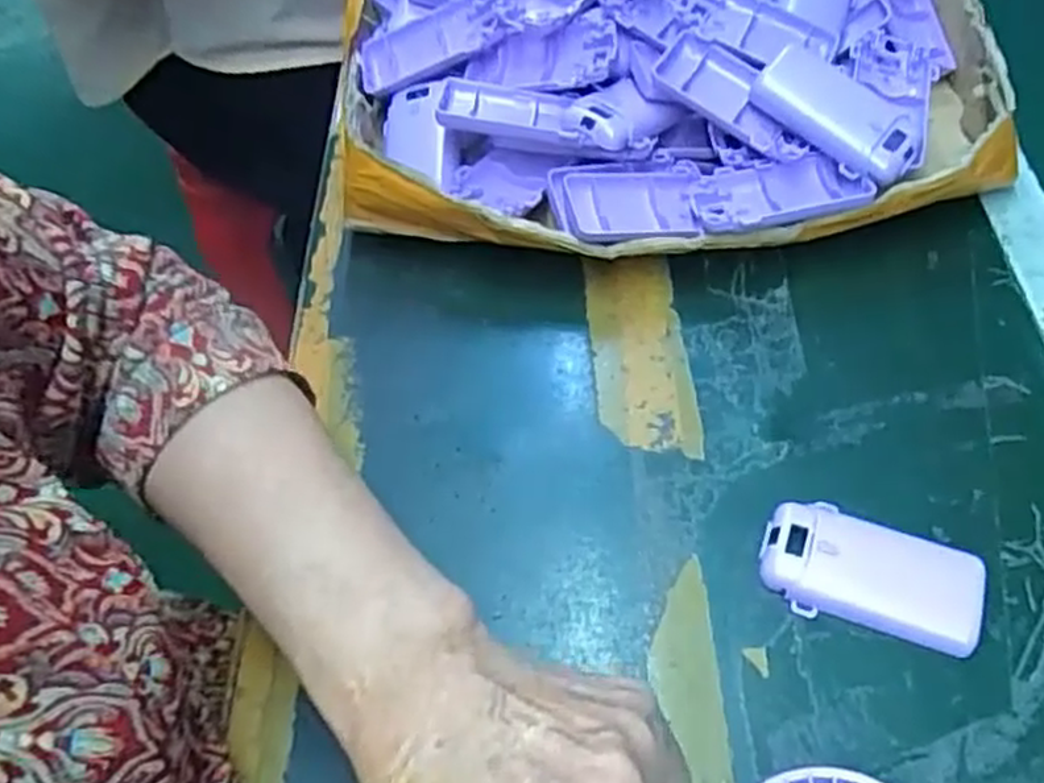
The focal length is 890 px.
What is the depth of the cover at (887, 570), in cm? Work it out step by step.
Endpoints: (762, 542), (985, 606)
True size ≈ 10.1 cm
Size in the image = √((985 - 762)² + (606 - 542)²) = 232 px
Depth = focal length × true size / size in the image = 890 × 10.1 / 232 = 38.7 cm
